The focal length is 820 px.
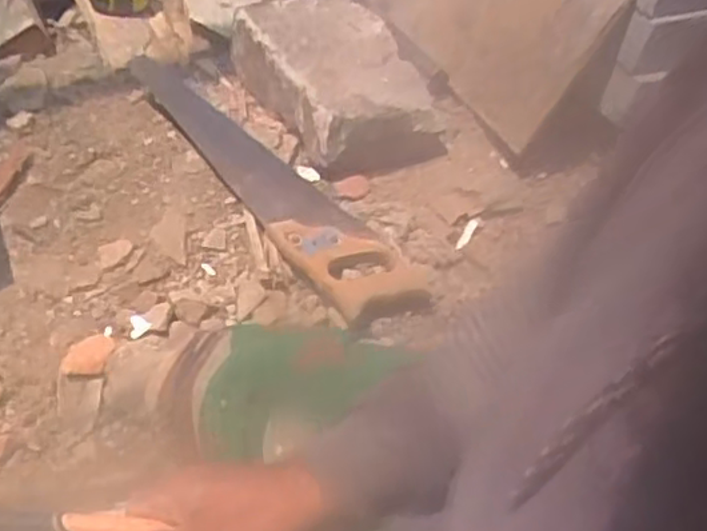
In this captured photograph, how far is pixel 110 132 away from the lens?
1170 mm

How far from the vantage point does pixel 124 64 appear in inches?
51.23

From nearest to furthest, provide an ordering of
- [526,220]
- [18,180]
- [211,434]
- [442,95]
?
[211,434]
[18,180]
[526,220]
[442,95]

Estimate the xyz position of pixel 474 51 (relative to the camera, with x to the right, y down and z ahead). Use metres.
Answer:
(0.180, -0.322, 1.269)

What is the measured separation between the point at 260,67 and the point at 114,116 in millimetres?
234

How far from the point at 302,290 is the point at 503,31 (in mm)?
520

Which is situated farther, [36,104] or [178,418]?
[36,104]

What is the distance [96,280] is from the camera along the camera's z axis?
96.1 centimetres

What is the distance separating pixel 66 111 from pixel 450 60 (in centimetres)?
59.3

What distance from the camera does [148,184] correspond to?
1.074m

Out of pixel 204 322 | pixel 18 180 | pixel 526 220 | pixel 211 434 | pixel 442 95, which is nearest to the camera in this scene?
pixel 211 434

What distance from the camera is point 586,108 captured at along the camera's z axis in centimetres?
116.5

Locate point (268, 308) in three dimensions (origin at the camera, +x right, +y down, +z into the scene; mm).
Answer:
(-102, 52, 974)

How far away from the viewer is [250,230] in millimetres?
1044

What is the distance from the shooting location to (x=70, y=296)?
94.2 cm

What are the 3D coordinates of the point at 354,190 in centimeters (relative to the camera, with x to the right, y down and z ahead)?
(0.0, -10.2, 112.2)

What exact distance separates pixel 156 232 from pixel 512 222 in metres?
0.487

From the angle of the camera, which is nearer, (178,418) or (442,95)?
(178,418)

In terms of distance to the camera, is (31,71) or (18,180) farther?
(31,71)

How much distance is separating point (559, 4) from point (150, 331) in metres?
0.711

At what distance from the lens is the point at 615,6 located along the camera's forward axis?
1091mm

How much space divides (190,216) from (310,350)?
18.45 inches

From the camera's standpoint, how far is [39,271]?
3.128 ft
